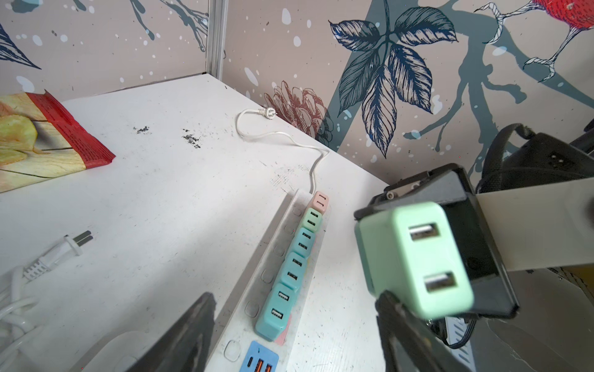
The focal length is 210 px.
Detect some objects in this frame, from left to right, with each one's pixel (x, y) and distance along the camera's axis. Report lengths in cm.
- white power strip: [119, 354]; 19.0 cm
- white power strip: [229, 354]; 21.6 cm
- white power cord: [269, 113]; 62.2 cm
- pink USB module: [319, 202]; 35.1 cm
- white power strip: [456, 327]; 35.2 cm

